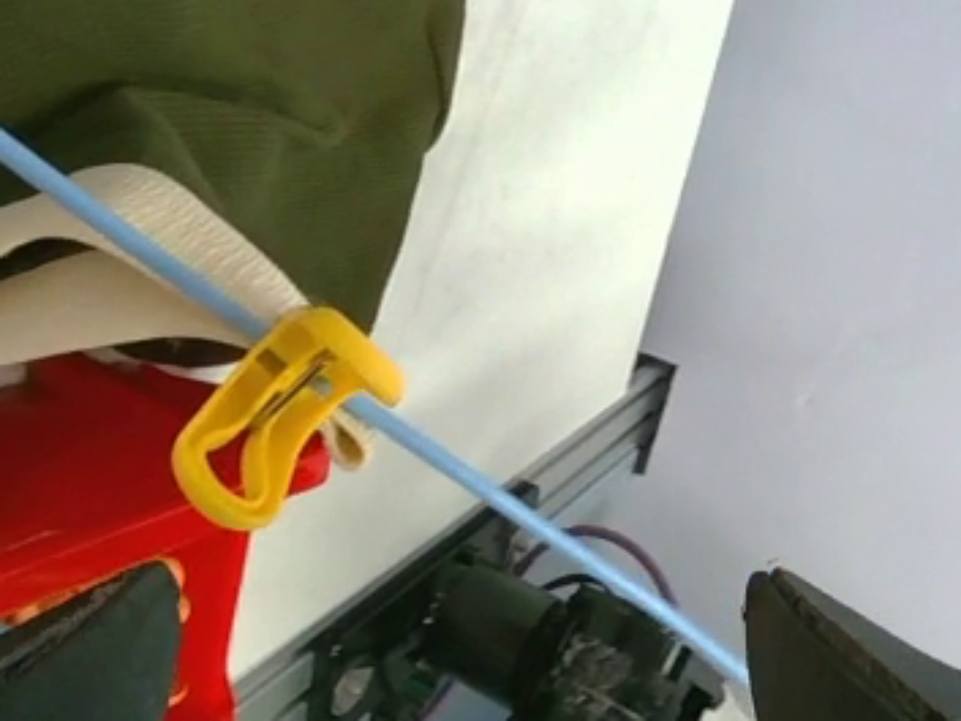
how far forward must the claw go to be level with the yellow clip seen at 317,357
(Unit: mm) -> 33mm
Should the end effector go left or right so it's aligned with the yellow clip seen at 317,357? -> left
